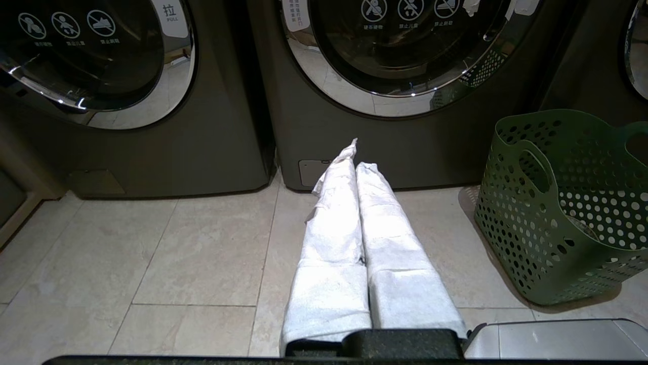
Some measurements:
the surface at <122, 36>/the surface at <297, 206> farther from lens	surface at <297, 206>
distance camera to the surface at <37, 106> (inches)	33.0
the surface at <448, 41> depth (inches)	28.9
more remote of the surface at <503, 311> and the surface at <306, 195>	surface at <306, 195>
